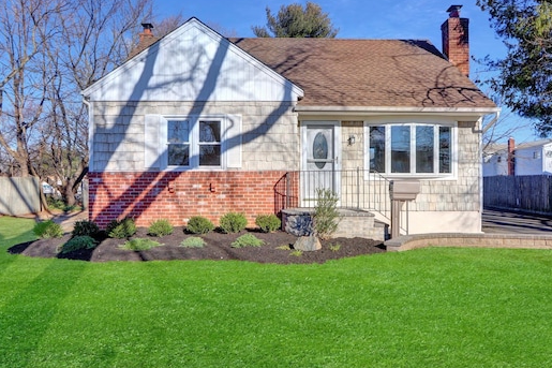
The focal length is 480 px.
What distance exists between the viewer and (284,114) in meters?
11.4

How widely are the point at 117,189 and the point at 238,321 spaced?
7.39m

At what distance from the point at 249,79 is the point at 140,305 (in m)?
7.08

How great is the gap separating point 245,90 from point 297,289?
6416 mm

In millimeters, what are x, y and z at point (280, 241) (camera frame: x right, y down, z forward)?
(88, 1150, 9539)

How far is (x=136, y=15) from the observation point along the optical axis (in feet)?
96.2

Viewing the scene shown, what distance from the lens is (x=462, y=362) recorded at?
3.88 m

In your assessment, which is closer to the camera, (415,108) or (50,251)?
(50,251)

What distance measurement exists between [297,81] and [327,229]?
4.86 m

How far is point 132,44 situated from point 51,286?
25.2 meters

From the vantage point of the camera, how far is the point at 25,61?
21218 mm

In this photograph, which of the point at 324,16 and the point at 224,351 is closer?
the point at 224,351

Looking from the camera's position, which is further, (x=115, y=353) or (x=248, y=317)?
(x=248, y=317)

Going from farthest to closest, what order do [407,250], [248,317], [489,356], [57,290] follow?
[407,250], [57,290], [248,317], [489,356]

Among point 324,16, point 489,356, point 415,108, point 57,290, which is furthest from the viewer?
point 324,16

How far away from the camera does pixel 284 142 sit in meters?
11.4

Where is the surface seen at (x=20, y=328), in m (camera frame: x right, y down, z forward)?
(-2.53, 1.43, 4.83)

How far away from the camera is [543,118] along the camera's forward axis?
14064 mm

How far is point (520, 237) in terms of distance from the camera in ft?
31.0

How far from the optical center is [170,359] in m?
3.99

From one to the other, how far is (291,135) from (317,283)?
559cm

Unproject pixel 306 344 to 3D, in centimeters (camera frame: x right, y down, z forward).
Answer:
(27, 143, 428)

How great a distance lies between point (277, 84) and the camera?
449 inches
